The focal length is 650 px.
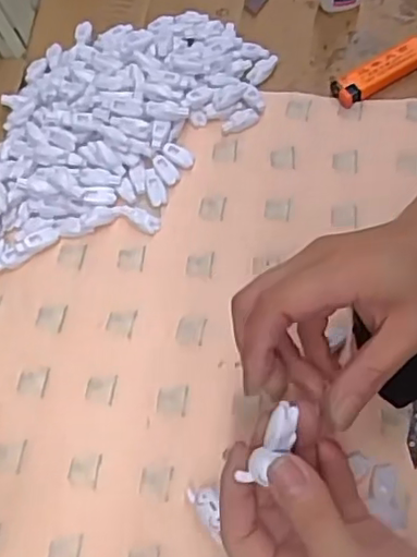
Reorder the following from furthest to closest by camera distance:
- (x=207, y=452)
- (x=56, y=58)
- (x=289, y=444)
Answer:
(x=56, y=58)
(x=207, y=452)
(x=289, y=444)

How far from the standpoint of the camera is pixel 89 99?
18.30 inches

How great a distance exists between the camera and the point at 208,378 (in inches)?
16.10

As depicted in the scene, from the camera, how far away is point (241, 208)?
0.45m

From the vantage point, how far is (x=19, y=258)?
0.45m

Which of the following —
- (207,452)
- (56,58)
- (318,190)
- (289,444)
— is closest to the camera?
(289,444)

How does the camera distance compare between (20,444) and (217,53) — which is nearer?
(20,444)

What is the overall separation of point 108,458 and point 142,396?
0.04 m

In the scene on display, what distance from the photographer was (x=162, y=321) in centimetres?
42.5

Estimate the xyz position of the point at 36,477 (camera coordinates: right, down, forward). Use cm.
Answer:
(-9.9, 11.4, 40.0)

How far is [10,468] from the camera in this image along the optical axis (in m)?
0.41

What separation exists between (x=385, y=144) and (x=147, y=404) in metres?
0.24

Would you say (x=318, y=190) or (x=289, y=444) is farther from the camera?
(x=318, y=190)

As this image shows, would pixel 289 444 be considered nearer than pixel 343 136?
Yes

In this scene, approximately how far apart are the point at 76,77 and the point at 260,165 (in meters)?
0.15

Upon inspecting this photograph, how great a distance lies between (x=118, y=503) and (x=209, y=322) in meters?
0.12

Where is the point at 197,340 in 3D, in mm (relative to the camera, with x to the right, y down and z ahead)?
(-6, 39, 418)

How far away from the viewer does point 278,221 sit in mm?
439

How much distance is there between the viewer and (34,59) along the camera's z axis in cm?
51.4

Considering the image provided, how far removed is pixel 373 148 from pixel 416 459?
0.21 meters

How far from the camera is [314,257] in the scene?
0.972 feet

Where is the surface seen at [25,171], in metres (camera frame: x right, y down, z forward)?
(-0.125, -0.074, 0.456)

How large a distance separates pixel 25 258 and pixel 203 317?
0.419ft
